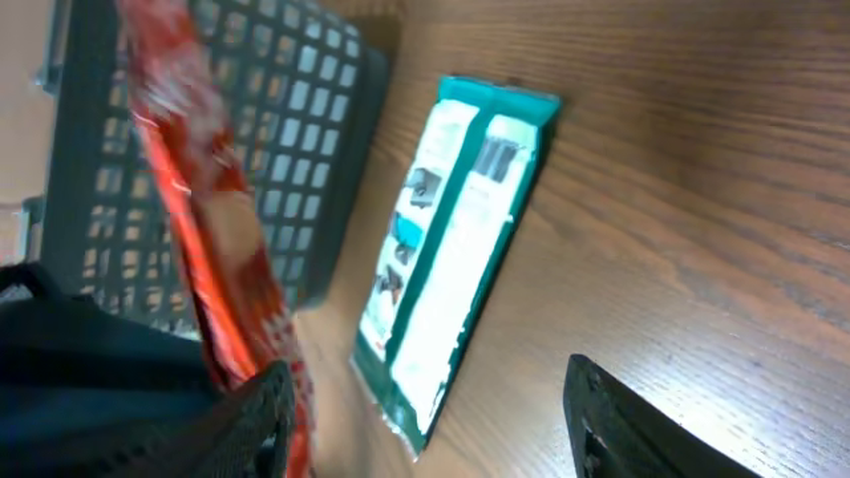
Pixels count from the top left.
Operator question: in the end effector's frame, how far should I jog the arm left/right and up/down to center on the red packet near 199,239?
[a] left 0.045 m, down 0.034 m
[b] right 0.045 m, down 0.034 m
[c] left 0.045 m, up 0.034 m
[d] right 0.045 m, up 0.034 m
c
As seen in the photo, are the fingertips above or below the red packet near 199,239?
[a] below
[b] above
a
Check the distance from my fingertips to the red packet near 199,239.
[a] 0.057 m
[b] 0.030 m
a
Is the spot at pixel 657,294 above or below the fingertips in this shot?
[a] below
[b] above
b
